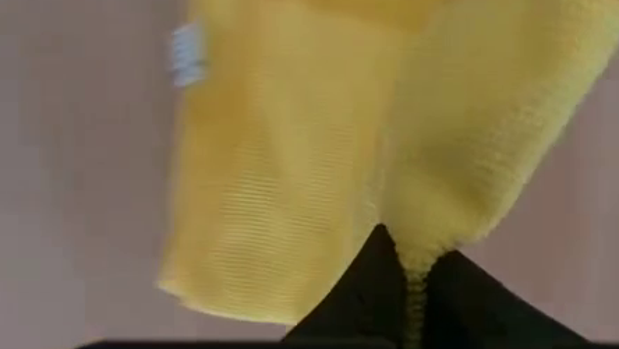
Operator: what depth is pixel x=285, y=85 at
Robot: 0.190m
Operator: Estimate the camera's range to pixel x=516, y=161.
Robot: 0.102m
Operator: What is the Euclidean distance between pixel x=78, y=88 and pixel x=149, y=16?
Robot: 0.042m
